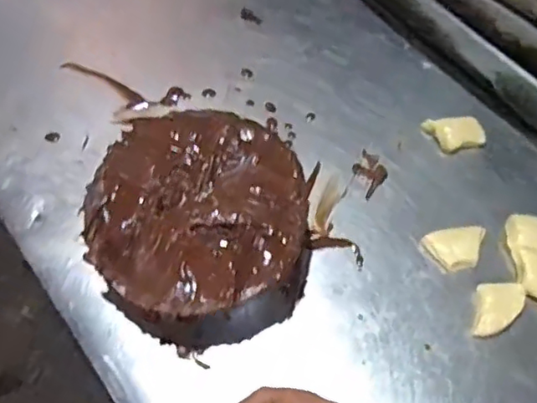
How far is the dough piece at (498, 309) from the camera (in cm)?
49.8
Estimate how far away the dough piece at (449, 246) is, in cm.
52.4
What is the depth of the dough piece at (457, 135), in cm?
58.4
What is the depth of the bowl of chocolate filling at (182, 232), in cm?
50.4
